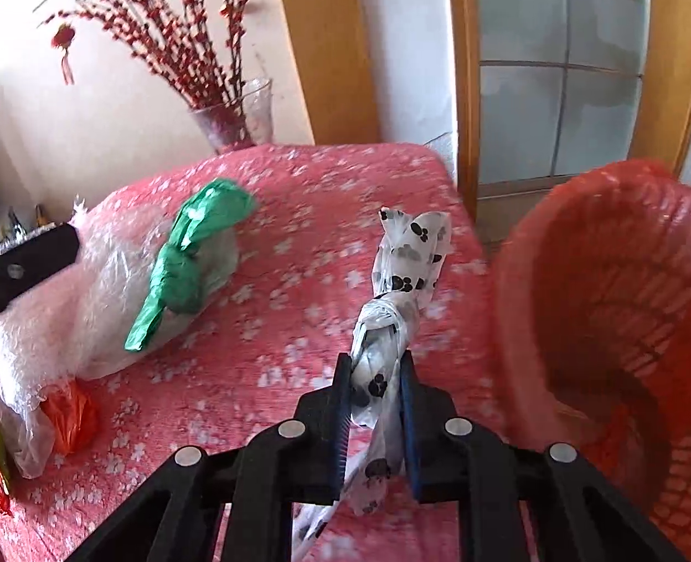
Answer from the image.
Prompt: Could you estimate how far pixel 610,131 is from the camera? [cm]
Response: 103.3 cm

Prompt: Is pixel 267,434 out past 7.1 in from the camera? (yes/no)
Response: no

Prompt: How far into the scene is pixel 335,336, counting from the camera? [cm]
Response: 15.4 cm

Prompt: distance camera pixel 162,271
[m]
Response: 0.163 m

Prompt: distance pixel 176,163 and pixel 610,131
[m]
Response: 1.634 m

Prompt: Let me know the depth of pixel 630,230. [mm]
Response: 192 mm

